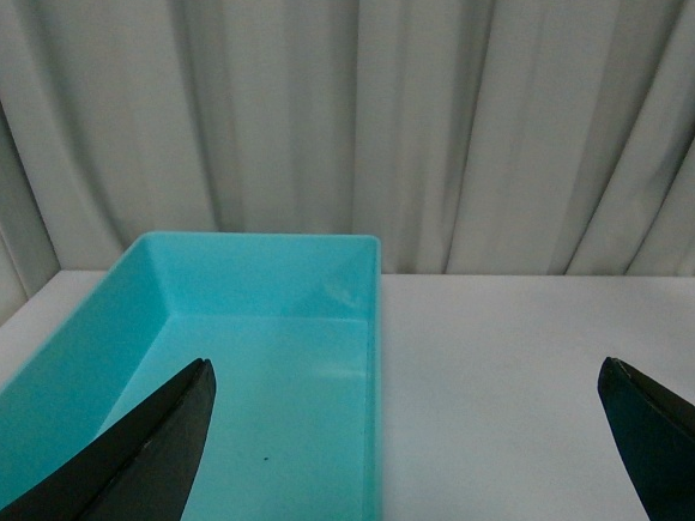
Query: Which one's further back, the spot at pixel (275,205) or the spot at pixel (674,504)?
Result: the spot at pixel (275,205)
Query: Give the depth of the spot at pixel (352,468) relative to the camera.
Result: about 36.8cm
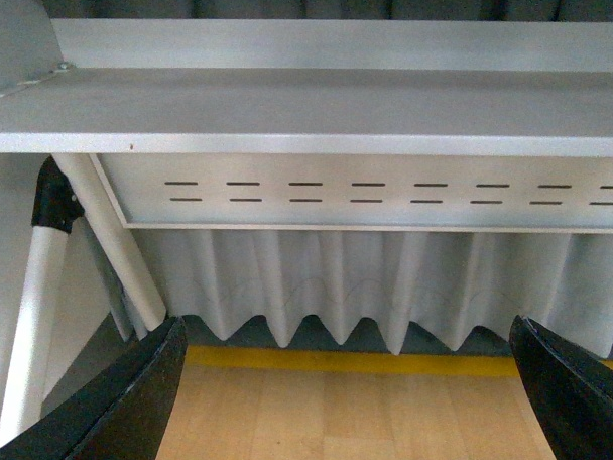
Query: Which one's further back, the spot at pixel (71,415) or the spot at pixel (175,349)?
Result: the spot at pixel (175,349)
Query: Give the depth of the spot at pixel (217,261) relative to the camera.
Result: about 70.5cm
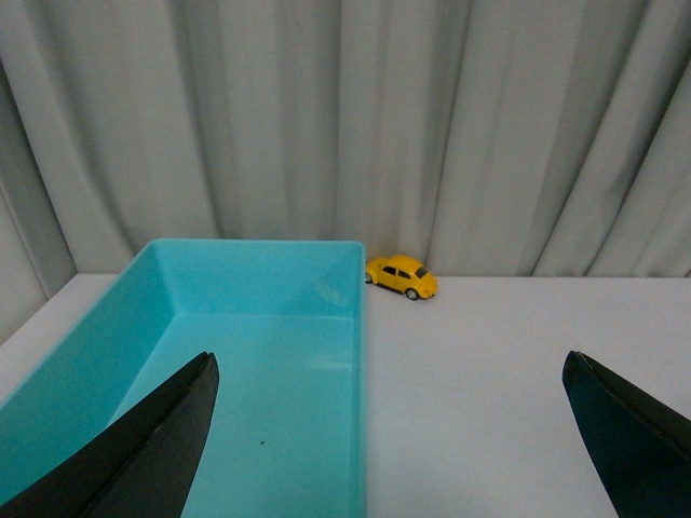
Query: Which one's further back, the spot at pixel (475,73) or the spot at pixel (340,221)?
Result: the spot at pixel (340,221)
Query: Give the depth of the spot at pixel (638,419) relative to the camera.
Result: about 7.7cm
